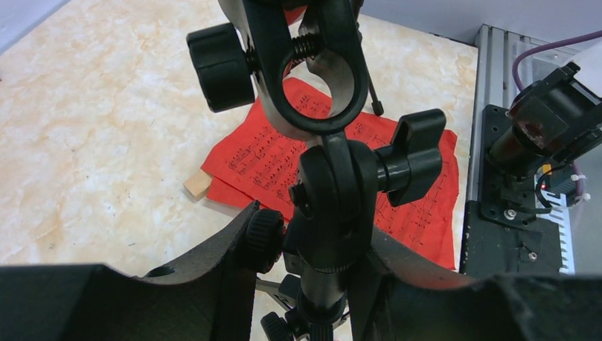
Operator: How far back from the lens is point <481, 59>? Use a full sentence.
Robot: From where the picture was taken, point <481, 59> is about 56.1 cm away.
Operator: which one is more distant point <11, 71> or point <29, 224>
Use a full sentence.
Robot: When point <11, 71> and point <29, 224> are compared by camera distance, the farther is point <11, 71>.
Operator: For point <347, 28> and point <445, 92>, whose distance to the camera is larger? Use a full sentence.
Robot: For point <347, 28> versus point <445, 92>, the deeper object is point <445, 92>.
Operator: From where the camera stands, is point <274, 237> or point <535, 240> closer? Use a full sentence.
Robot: Of point <274, 237> and point <535, 240>, nearest the camera position is point <274, 237>.
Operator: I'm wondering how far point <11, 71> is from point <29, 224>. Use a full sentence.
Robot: The straight-line distance between point <29, 224> and point <11, 71> is 26.0 cm.
